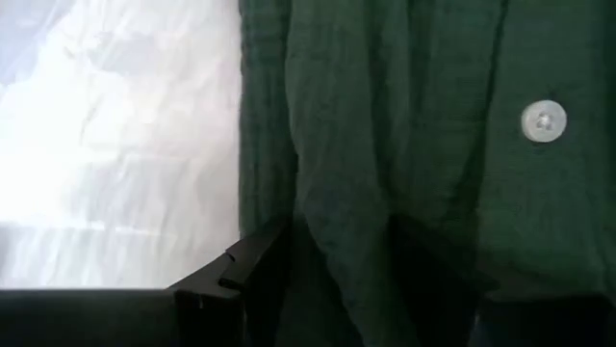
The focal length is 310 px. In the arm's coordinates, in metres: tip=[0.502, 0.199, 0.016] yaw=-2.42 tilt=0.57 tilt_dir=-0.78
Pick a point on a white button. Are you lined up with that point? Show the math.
White button: pixel (544, 115)
Spot straight below the gripper: (338, 227)
Error right in the picture ≈ 0.069 m
Error up in the picture ≈ 0.038 m
Picture right, in the arm's axes = (cos(yaw), sin(yaw)) = (cos(-2.42), sin(-2.42)) = (-0.751, -0.661)
Picture up, in the arm's axes = (-sin(yaw), cos(yaw)) = (0.661, -0.751)
Move = error right × picture right + error up × picture up = 0.069 × (-0.751, -0.661) + 0.038 × (0.661, -0.751) = (-0.027, -0.074) m
New position = tip + move = (0.502, 0.199) + (-0.027, -0.074) = (0.475, 0.125) m
Length of the move = √((-0.027)² + (-0.074)²) = 0.079 m
Lined up (within 0.02 m)? 0.079 ≥ 0.02, so no
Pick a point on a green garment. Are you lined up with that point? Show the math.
Green garment: pixel (395, 83)
Spot straight below the gripper: (338, 227)
Error right in the picture ≈ 0.020 m
Error up in the picture ≈ 0.050 m
Picture right, in the arm's axes = (cos(yaw), sin(yaw)) = (cos(-2.42), sin(-2.42)) = (-0.751, -0.661)
Picture up, in the arm's axes = (-sin(yaw), cos(yaw)) = (0.661, -0.751)
Move = error right × picture right + error up × picture up = 0.020 × (-0.751, -0.661) + 0.050 × (0.661, -0.751) = (0.018, -0.051) m
New position = tip + move = (0.502, 0.199) + (0.018, -0.051) = (0.520, 0.148) m
Length of the move = √(0.018² + (-0.051)²) = 0.054 m
Lined up (within 0.02 m)? 0.054 ≥ 0.02, so no
